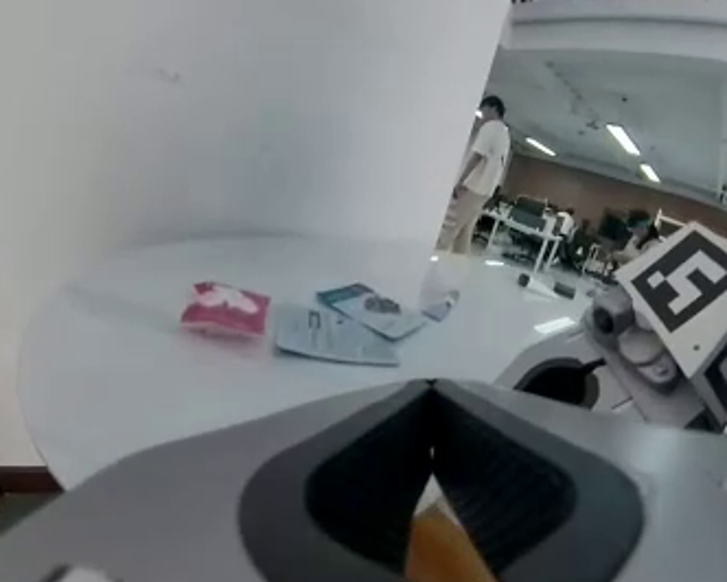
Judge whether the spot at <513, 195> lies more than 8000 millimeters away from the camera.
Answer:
No.
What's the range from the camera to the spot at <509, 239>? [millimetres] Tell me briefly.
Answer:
Around 5383 millimeters.
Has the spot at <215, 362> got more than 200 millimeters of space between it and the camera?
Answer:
Yes.
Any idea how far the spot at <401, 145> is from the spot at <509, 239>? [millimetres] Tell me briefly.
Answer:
My estimate is 5234 millimeters.
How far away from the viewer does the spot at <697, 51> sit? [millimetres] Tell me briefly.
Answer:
I'd say 1155 millimeters.
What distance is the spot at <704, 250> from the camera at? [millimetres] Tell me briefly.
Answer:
Around 117 millimeters.
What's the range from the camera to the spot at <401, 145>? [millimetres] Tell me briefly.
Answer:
Somewhere near 788 millimeters.
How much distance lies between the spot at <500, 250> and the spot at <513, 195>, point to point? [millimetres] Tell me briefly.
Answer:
The distance is about 1033 millimeters.
